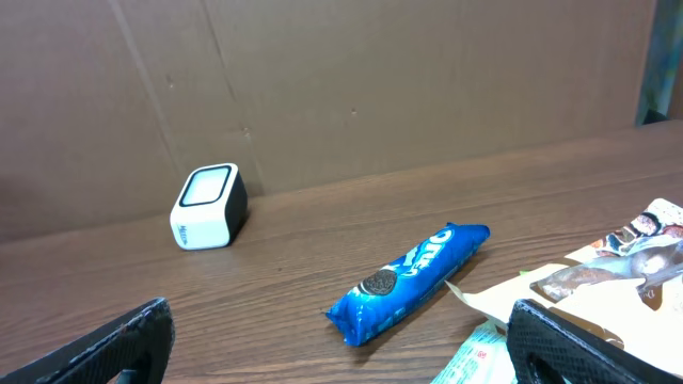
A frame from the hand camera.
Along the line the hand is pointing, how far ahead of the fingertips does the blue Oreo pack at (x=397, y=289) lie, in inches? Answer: 6.9
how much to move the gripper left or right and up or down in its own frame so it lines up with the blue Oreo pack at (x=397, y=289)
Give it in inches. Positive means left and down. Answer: [-2.1, 5.5]
